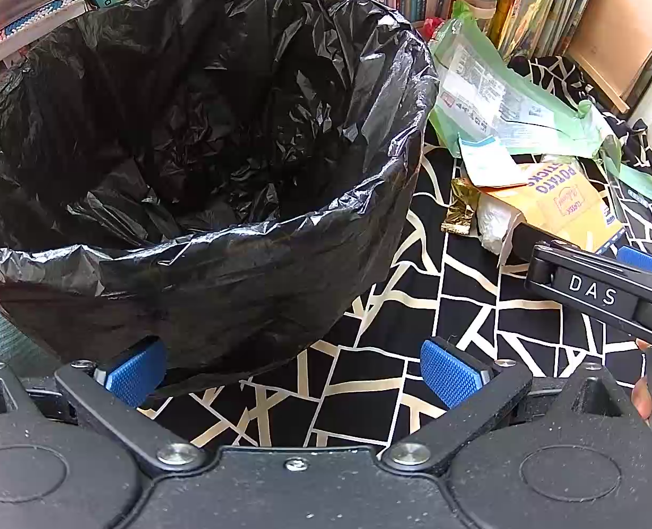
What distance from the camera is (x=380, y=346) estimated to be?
34.2cm

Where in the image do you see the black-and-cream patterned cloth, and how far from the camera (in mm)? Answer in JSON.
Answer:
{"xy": [405, 364], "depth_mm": 336}

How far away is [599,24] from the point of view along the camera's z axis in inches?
17.42

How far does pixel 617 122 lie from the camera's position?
493 mm

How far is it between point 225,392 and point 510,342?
0.872 ft

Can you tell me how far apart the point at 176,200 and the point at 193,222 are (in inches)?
1.16

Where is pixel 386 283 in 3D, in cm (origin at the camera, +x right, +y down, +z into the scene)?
(5.7, 1.8, 36.9)

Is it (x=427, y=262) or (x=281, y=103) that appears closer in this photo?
(x=281, y=103)

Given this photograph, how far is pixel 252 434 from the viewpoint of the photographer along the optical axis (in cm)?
29.9

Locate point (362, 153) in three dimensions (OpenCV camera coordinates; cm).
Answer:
(2.3, -6.9, 24.2)

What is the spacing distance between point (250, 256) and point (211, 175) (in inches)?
9.70

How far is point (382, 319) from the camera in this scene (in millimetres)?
354

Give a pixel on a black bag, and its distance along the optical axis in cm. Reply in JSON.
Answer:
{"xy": [192, 164], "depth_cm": 32.7}

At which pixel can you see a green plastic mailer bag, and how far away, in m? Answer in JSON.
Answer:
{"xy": [501, 105], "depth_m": 0.472}

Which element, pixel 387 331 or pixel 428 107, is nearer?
pixel 428 107

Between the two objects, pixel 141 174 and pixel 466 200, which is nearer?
pixel 141 174

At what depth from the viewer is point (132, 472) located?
0.05 meters

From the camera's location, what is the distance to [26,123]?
0.20 meters

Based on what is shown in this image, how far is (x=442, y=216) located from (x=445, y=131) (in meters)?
0.10

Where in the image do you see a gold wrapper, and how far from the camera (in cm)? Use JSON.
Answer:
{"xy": [458, 211], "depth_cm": 41.2}

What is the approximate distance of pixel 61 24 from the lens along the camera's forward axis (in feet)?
0.69
